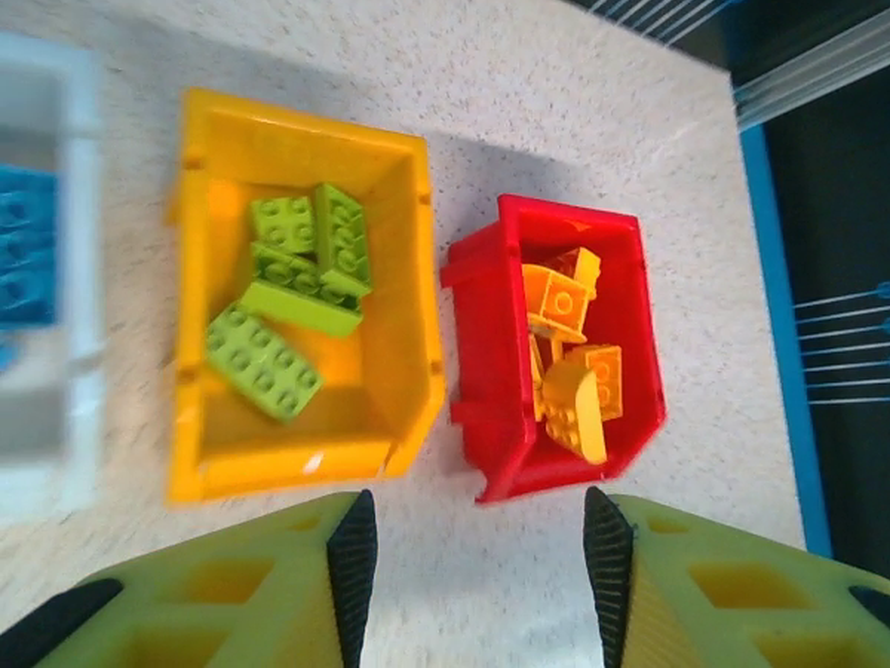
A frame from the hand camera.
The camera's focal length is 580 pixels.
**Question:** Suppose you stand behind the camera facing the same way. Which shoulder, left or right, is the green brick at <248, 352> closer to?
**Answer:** left

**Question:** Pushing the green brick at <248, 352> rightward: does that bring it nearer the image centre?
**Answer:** yes

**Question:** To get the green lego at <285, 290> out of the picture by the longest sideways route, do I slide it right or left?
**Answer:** right

